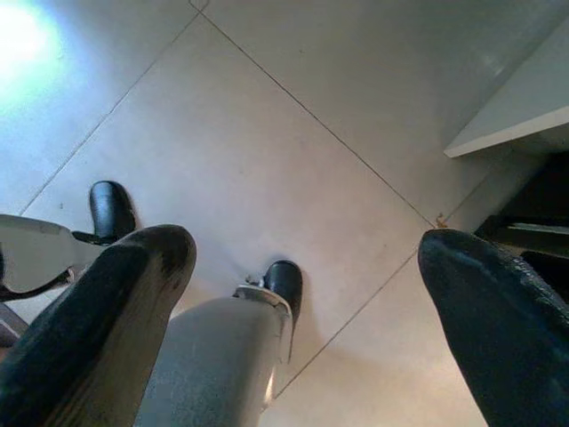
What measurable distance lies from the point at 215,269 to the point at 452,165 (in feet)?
1.495

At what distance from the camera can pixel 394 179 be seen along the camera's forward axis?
2.071ft

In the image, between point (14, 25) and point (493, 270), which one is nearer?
point (493, 270)

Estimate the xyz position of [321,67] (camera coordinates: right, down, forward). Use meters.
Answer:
(0.065, -0.248, 0.624)

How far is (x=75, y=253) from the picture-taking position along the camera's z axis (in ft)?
1.422

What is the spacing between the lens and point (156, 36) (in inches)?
24.52

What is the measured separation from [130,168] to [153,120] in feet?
0.312

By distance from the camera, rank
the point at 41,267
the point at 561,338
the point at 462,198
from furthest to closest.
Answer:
the point at 462,198 > the point at 41,267 > the point at 561,338

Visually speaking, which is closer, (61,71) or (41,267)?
(41,267)

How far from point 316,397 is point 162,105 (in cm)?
58.8

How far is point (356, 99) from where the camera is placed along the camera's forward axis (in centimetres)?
62.7

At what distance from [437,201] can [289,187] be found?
0.261 m

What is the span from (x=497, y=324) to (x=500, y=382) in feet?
0.038

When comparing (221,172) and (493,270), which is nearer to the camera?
(493,270)

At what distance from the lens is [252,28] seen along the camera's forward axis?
0.621 m

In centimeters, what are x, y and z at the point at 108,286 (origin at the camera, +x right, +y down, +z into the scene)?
(-3.1, 1.4, 6.3)

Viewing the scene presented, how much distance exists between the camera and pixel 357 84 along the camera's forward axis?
2.051 feet

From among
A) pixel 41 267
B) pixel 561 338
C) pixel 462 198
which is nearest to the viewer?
pixel 561 338

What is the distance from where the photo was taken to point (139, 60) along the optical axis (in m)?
0.625

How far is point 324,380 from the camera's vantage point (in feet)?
2.117

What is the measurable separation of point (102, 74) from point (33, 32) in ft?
0.471

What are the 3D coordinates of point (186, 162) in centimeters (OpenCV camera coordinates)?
(-17.4, -8.4, 64.0)

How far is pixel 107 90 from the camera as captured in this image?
62.9 centimetres
